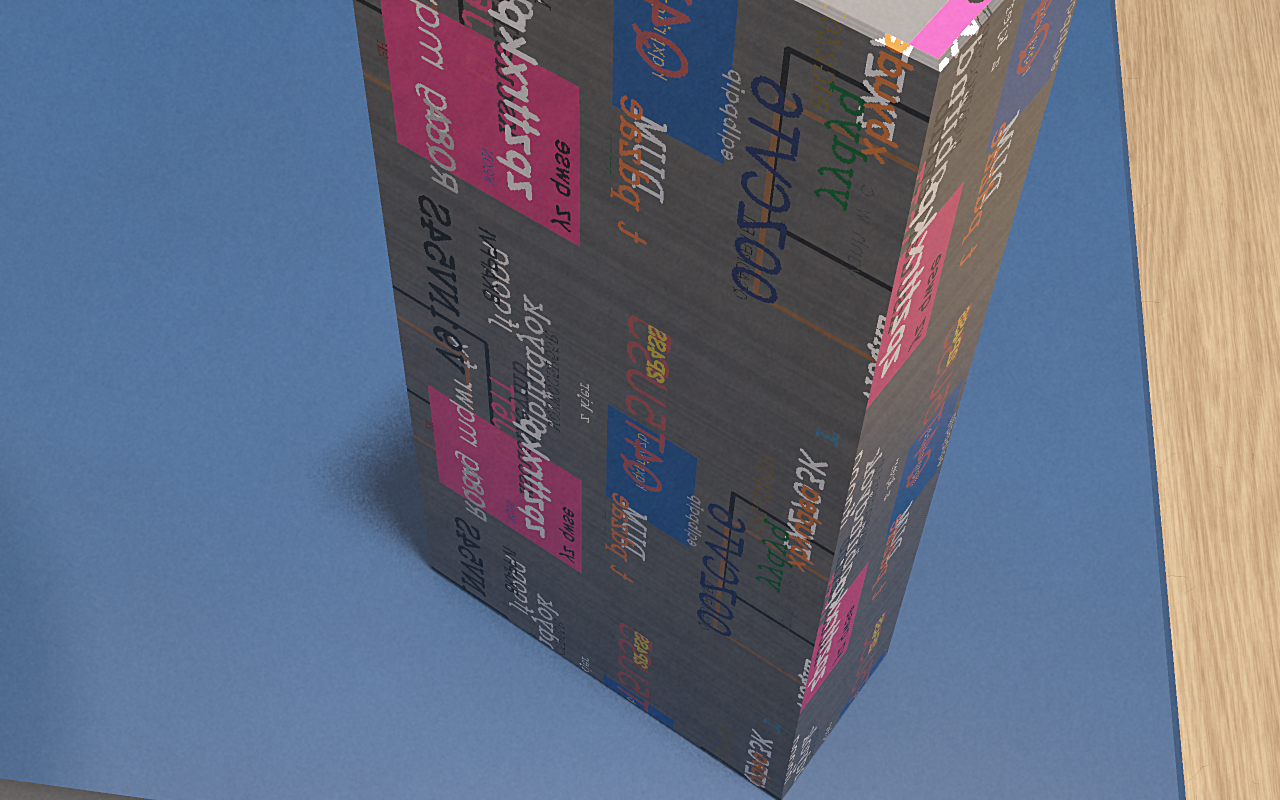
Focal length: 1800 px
(1) Let me know the depth of the point at 460,330. Answer in cm. Roughly is fine. Write numbers in words.
Solution: twenty-nine centimetres
(2) Guess how far the point at 598,310 is from the lens. Answer in cm. Roughly is fine. Write numbers in words.
Solution: twenty-six centimetres
(3) Find the distance between the point at 447,163 and the camera. Answer in cm. Roughly is fine. Write numbers in words.
Solution: twenty-six centimetres
(4) Am I right that the point at 385,88 is closer to the camera than the point at 570,444, or not?
Solution: yes
(5) I want to know how far the point at 447,163 is from the point at 1170,219. Answer in cm. Roughly is fine. Write numbers in words.
Solution: one hundred twenty-one centimetres
(6) Depth reading at the point at 1170,219? Answer in cm. Roughly is fine. Write numbers in words.
Solution: one hundred thirty-nine centimetres
(7) Camera distance of the point at 1136,7? Answer in cm. Roughly is fine. Write numbers in words.
Solution: one hundred fifty-three centimetres
